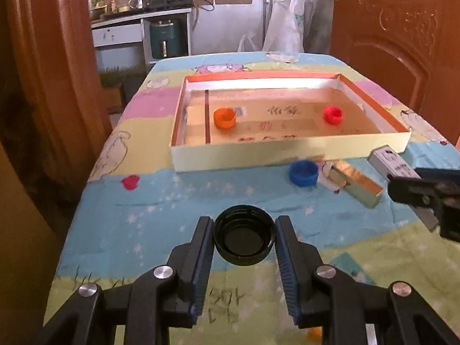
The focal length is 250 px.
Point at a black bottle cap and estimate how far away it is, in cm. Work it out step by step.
Pixel: (244, 240)
Edge pixels: (242, 266), (245, 205)
Size in pixels = sqrt((245 - 242)^2 + (266 - 205)^2) = 61 px
True size ≈ 3.1 cm
Distance from the camera = focal length * true size / size in pixels = 250 * 3.1 / 61 = 12.7 cm
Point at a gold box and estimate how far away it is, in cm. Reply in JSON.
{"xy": [358, 183], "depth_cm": 23.4}
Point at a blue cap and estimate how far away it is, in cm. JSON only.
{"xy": [304, 173], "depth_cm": 26.2}
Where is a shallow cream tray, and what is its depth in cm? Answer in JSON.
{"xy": [289, 155], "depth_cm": 27.5}
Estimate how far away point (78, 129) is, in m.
0.26
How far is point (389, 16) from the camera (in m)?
0.70
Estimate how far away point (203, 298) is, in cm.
7.6
